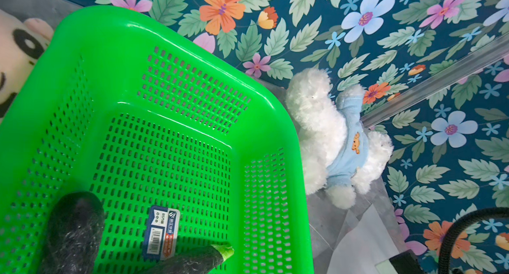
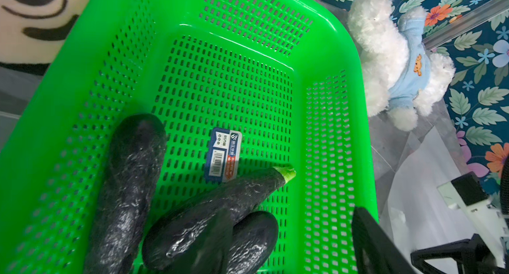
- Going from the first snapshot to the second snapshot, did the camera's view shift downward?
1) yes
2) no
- 1
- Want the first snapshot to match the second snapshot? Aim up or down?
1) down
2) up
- 1
